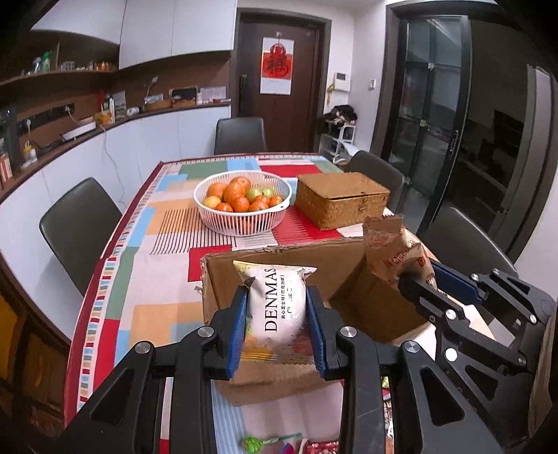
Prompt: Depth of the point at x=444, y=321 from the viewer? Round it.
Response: 8 cm

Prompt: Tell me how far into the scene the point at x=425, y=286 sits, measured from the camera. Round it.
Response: 10 cm

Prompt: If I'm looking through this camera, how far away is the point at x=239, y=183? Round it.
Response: 58 cm

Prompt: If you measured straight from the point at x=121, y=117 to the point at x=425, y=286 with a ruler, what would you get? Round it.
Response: 209 cm

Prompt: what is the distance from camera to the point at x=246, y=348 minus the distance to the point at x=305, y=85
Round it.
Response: -179 cm

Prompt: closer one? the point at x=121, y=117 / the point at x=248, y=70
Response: the point at x=121, y=117

